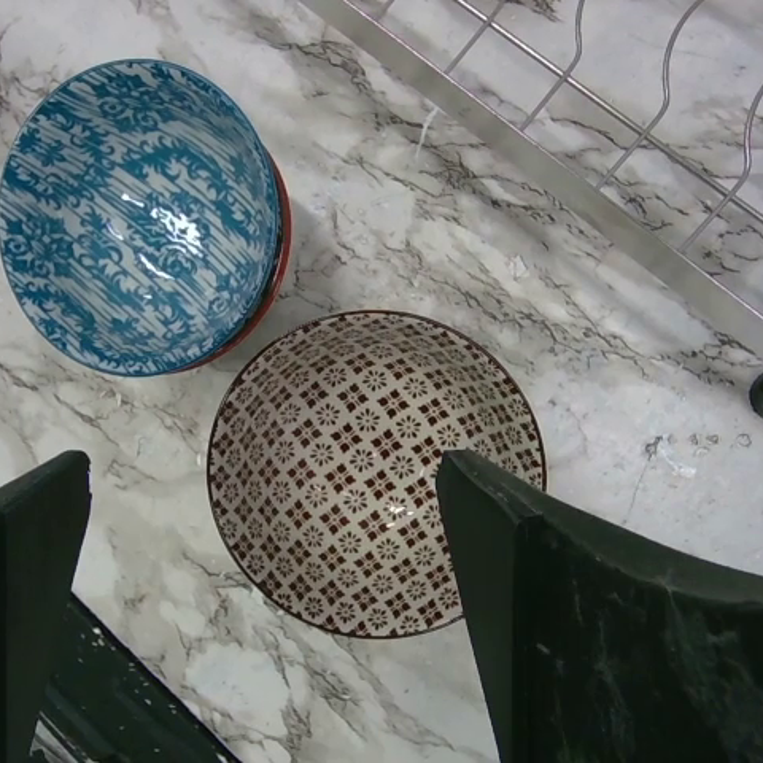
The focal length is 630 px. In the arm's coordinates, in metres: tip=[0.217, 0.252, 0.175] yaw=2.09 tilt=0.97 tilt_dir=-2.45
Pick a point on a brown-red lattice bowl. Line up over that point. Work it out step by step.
Brown-red lattice bowl: at (377, 469)
Going straight down, the gripper lands at: (340, 445)
Gap right in the picture ≈ 0.016 m
Gap up in the picture ≈ -0.011 m
Picture right, in the arm's axes = (cos(yaw), sin(yaw)) = (cos(2.09), sin(2.09)) = (-0.496, 0.868)
Picture up, in the arm's axes = (-sin(yaw), cos(yaw)) = (-0.868, -0.496)
Move = gap right × picture right + gap up × picture up = 0.016 × (-0.496, 0.868) + (-0.011) × (-0.868, -0.496) = (0.002, 0.019) m
Goal = tip + move = (0.217, 0.252) + (0.002, 0.019) = (0.219, 0.271) m
Length of the move = √(0.002² + 0.019²) = 0.019 m
Lined up to begin with (within 0.02 m)? 0.019 < 0.02, so yes
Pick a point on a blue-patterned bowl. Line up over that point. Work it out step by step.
Blue-patterned bowl: at (139, 215)
Going straight down, the gripper lands at: (340, 445)
Gap right in the picture ≈ -0.089 m
Gap up in the picture ≈ 0.104 m
Picture right, in the arm's axes = (cos(yaw), sin(yaw)) = (cos(2.09), sin(2.09)) = (-0.496, 0.868)
Picture up, in the arm's axes = (-sin(yaw), cos(yaw)) = (-0.868, -0.496)
Move = gap right × picture right + gap up × picture up = -0.089 × (-0.496, 0.868) + 0.104 × (-0.868, -0.496) = (-0.046, -0.129) m
Goal = tip + move = (0.217, 0.252) + (-0.046, -0.129) = (0.171, 0.123) m
Length of the move = √((-0.046)² + (-0.129)²) = 0.137 m
Lined up to begin with (within 0.02 m)? 0.137 ≥ 0.02, so no
